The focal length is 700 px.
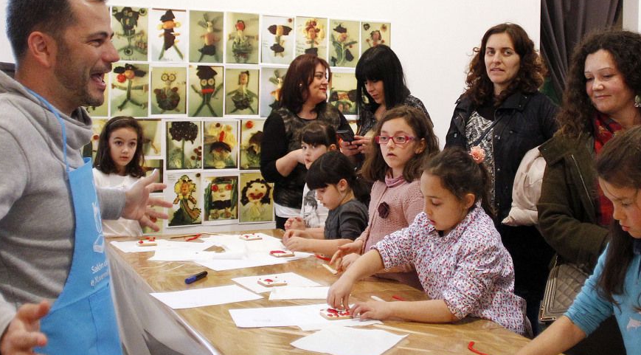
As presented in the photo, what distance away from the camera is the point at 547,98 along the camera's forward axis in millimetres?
2961

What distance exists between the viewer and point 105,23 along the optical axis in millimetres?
1517

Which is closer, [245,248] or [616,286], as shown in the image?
[616,286]

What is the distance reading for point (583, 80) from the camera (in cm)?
232

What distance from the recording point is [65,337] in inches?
55.1

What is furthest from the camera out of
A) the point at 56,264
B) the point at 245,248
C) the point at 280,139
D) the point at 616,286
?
the point at 280,139

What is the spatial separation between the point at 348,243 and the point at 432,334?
1.03 m

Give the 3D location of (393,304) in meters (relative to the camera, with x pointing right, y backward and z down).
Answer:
(0.21, -2.05, 0.37)

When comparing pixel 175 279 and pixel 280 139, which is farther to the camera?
pixel 280 139

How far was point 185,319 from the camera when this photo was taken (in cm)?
210

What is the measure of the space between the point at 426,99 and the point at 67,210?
3.71m

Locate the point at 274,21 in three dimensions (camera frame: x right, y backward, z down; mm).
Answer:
(-293, -4518, -985)

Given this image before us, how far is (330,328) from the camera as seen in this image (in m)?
1.97

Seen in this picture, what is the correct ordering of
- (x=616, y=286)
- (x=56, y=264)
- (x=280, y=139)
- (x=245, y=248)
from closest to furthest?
(x=56, y=264), (x=616, y=286), (x=245, y=248), (x=280, y=139)

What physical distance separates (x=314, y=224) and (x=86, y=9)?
2.28 metres

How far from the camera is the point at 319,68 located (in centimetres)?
388

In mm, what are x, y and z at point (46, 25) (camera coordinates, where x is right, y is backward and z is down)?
(-549, -1442, -304)

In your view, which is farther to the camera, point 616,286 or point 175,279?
point 175,279

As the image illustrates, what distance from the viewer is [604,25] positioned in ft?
16.5

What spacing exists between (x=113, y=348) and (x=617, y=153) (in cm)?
121

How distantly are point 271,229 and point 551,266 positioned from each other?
1889 mm

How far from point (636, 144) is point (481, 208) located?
74cm

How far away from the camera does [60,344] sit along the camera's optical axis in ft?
4.58
